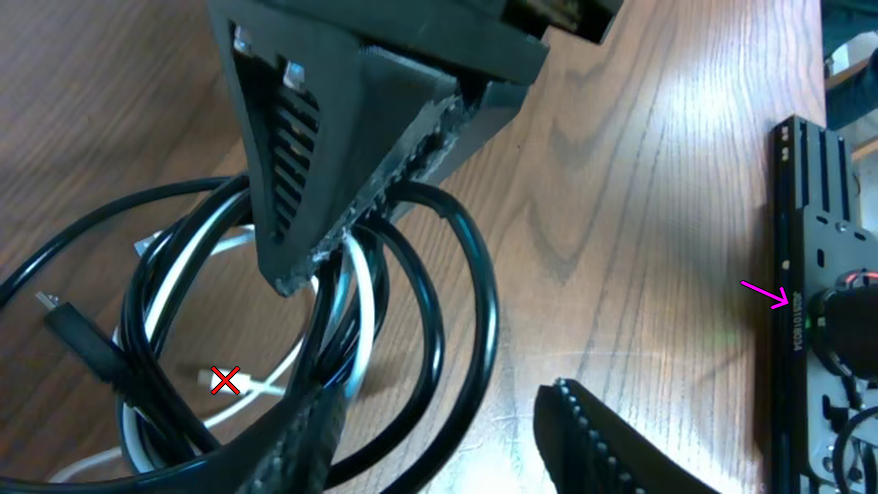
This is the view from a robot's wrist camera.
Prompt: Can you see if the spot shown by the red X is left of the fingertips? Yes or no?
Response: yes

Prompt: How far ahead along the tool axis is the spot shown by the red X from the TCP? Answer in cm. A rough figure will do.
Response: approx. 11 cm

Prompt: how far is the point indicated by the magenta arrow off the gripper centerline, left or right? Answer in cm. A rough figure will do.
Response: right 25 cm

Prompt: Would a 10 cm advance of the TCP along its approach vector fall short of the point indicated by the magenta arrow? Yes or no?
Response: yes

